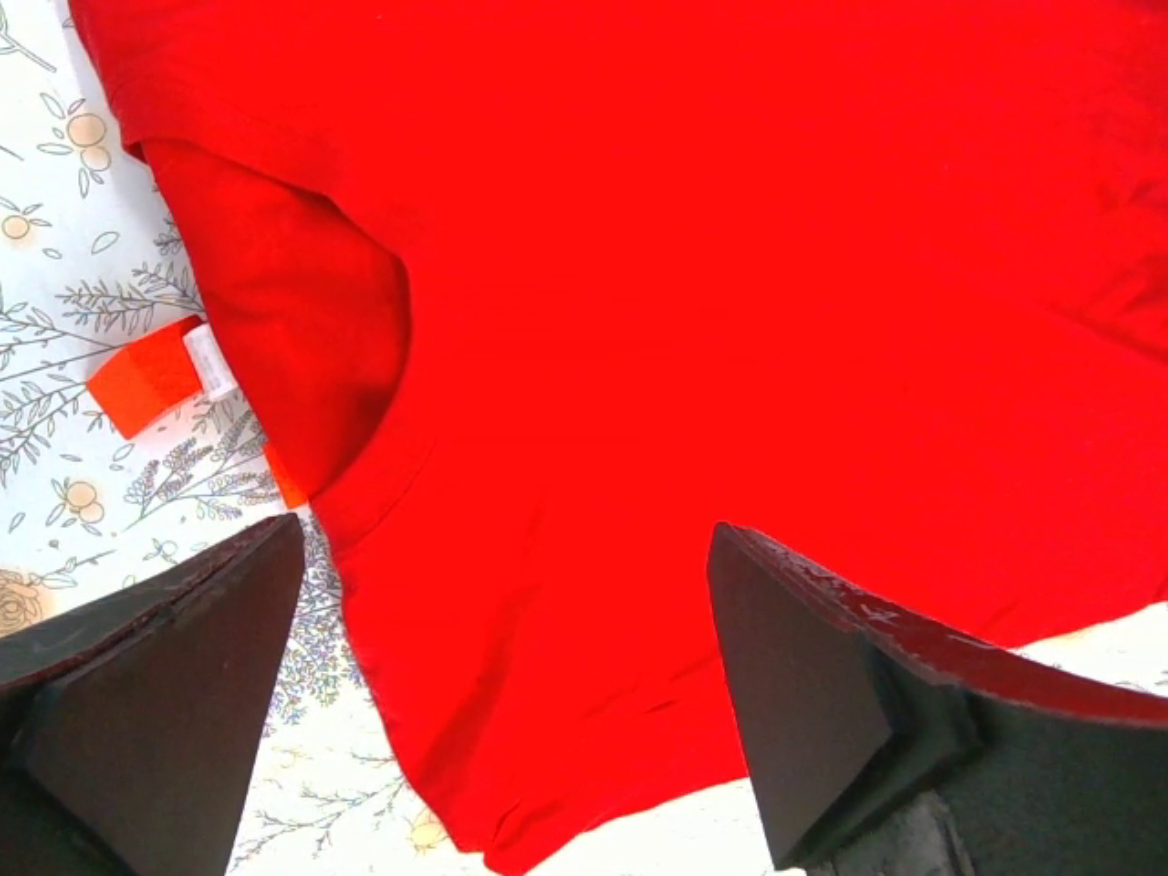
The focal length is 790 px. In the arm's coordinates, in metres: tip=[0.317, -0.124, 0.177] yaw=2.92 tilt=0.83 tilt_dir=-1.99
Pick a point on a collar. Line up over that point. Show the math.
Collar: pixel (338, 365)
Where the gripper would land: (427, 472)
Error right in the image: about -0.031 m
Error up in the image: about 0.038 m
Image right, in the arm's axes = (cos(yaw), sin(yaw)) = (cos(2.92), sin(2.92)) = (-0.976, 0.220)
Image up, in the arm's axes = (-sin(yaw), cos(yaw)) = (-0.220, -0.976)
Move = error right * image right + error up * image up = -0.031 * (-0.976, 0.220) + 0.038 * (-0.220, -0.976) = (0.022, -0.044) m
Target = tip + move = (0.317, -0.124) + (0.022, -0.044) = (0.339, -0.168) m
Distance to move = sqrt(0.022^2 + (-0.044)^2) = 0.049 m
Already lined up (within 0.02 m)? 0.049 >= 0.02, so no
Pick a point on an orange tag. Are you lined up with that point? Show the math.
Orange tag: pixel (152, 375)
Where the gripper would land: (427, 472)
Error right in the image: about -0.095 m
Error up in the image: about 0.034 m
Image right, in the arm's axes = (cos(yaw), sin(yaw)) = (cos(2.92), sin(2.92)) = (-0.976, 0.220)
Image up, in the arm's axes = (-sin(yaw), cos(yaw)) = (-0.220, -0.976)
Move = error right * image right + error up * image up = -0.095 * (-0.976, 0.220) + 0.034 * (-0.220, -0.976) = (0.085, -0.054) m
Target = tip + move = (0.317, -0.124) + (0.085, -0.054) = (0.402, -0.178) m
Distance to move = sqrt(0.085^2 + (-0.054)^2) = 0.101 m
Lined up (within 0.02 m)? 0.101 >= 0.02, so no
